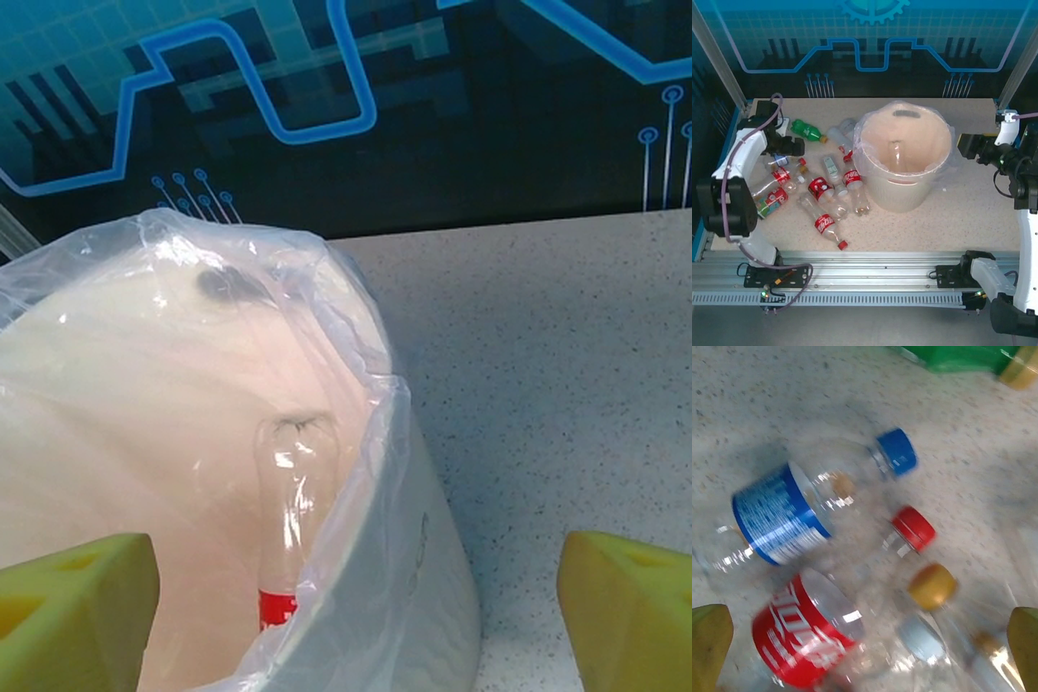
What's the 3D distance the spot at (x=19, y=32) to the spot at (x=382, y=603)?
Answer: The real-world distance between the spot at (x=19, y=32) and the spot at (x=382, y=603) is approximately 73.5 cm.
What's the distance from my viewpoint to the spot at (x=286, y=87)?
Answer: From the lens, the spot at (x=286, y=87) is about 60.4 cm away.
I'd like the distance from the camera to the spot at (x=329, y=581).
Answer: Measured from the camera, the spot at (x=329, y=581) is 16.2 cm away.
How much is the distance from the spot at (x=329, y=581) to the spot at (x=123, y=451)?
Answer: The Euclidean distance from the spot at (x=329, y=581) to the spot at (x=123, y=451) measures 24.3 cm.
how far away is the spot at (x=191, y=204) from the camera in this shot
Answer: The spot at (x=191, y=204) appears at a camera distance of 78.3 cm.
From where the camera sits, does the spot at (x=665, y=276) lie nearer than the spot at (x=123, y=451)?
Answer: no
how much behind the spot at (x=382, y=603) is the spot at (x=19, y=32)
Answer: The additional distance from the camera to the spot at (x=19, y=32), beyond the spot at (x=382, y=603), is 44.2 cm.
